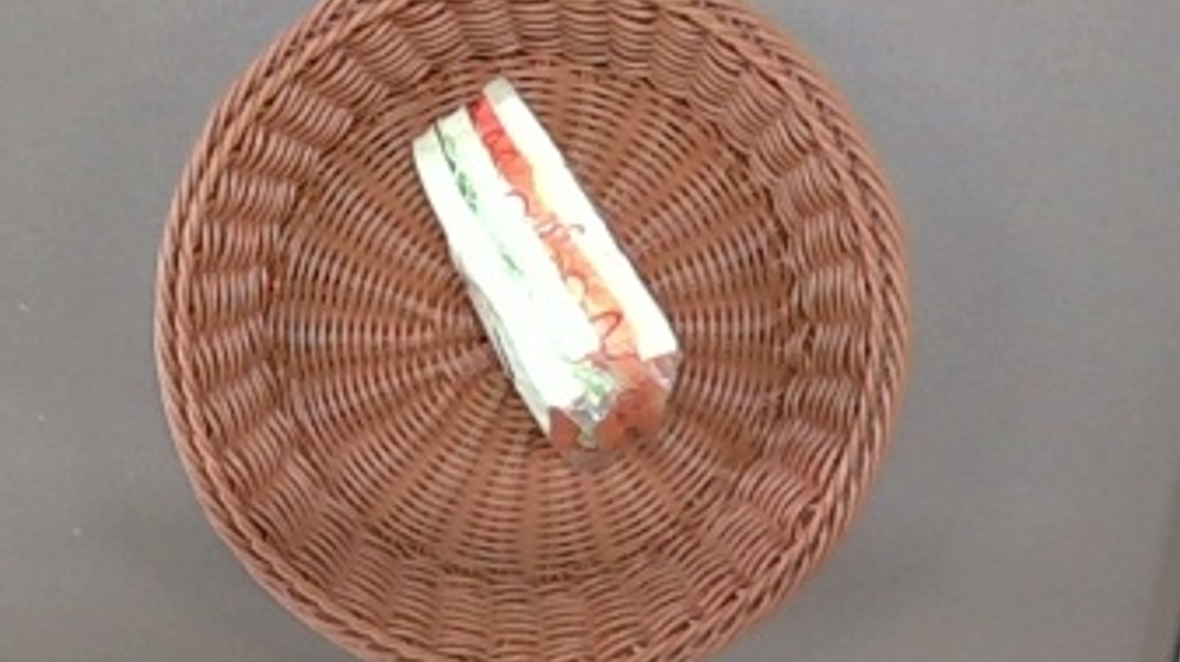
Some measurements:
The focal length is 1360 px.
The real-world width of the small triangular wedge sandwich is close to 5.4 centimetres.
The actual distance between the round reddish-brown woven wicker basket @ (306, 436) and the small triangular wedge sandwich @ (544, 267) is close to 15.3 centimetres.
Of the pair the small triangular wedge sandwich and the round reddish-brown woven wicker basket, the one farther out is the round reddish-brown woven wicker basket.
